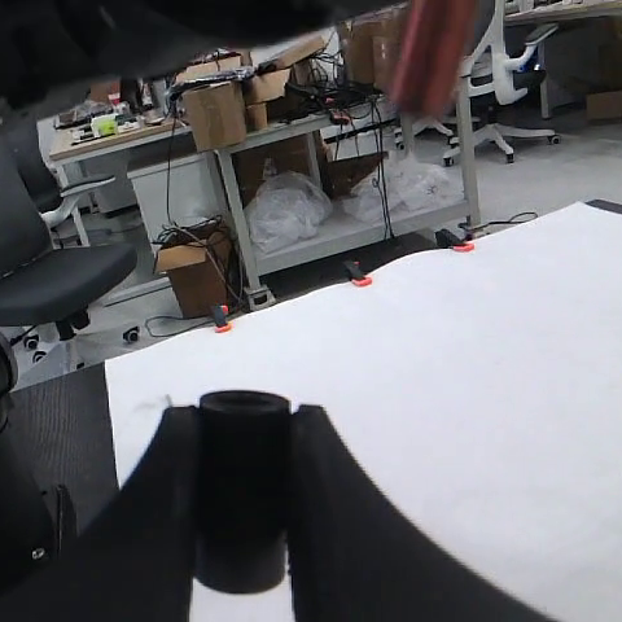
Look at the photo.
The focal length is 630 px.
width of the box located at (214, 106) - 19cm.
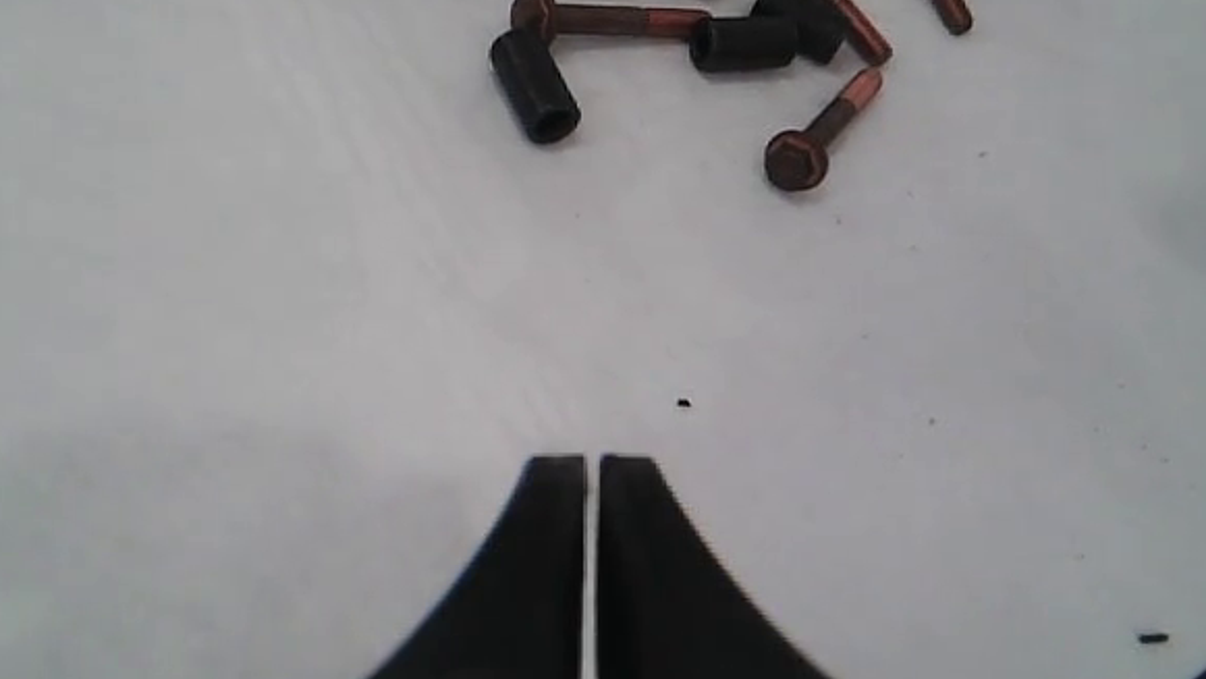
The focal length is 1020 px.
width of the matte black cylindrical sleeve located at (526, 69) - 2cm.
